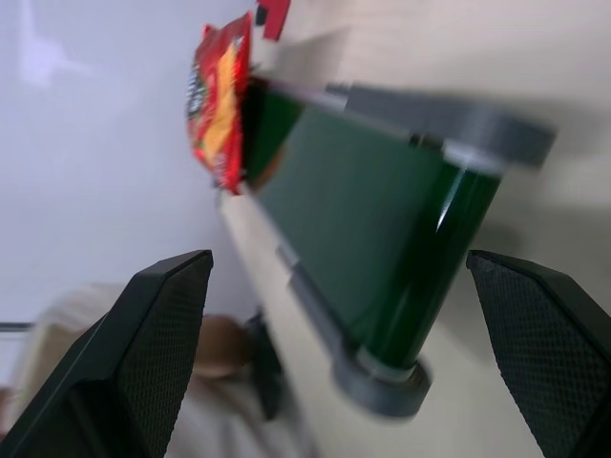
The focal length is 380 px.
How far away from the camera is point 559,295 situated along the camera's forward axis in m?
0.069

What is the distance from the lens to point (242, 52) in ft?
0.976

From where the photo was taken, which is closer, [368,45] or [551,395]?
[551,395]

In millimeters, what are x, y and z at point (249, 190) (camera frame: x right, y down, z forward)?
(-46, -33, 309)

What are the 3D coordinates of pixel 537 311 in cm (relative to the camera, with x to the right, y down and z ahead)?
(4.5, 1.6, 7.3)

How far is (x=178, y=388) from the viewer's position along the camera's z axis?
0.249 ft

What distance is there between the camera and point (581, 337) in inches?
2.40

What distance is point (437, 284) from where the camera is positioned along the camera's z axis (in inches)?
4.37

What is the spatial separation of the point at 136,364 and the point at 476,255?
8.1cm

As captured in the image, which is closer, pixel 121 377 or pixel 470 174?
pixel 121 377

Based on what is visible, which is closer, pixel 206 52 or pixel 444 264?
pixel 444 264

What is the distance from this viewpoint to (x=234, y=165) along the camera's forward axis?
0.329m

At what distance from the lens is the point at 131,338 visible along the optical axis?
6.1 cm

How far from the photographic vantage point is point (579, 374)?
6.2 cm

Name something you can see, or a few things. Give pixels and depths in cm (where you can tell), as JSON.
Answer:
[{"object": "bag", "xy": [218, 94], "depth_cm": 33.7}, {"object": "conveyor", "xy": [373, 209]}]

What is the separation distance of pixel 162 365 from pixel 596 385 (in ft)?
0.241

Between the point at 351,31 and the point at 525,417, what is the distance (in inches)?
13.23
